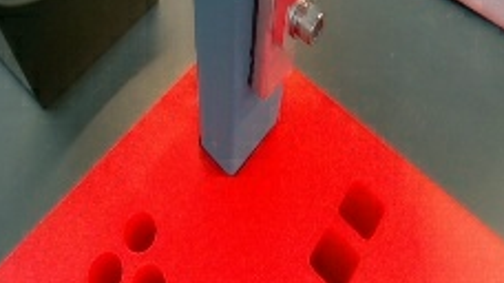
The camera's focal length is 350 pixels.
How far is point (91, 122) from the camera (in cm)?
24.9
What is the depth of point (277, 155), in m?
0.180
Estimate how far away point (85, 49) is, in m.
0.260
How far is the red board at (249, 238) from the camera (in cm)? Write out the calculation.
Real size ~ 21.7 cm
Endpoints: (29, 238), (496, 238)
Size in the image = 496 - 29 = 467 px
Depth = focal length * real size / size in the image = 350 * 21.7 / 467 = 16.3 cm
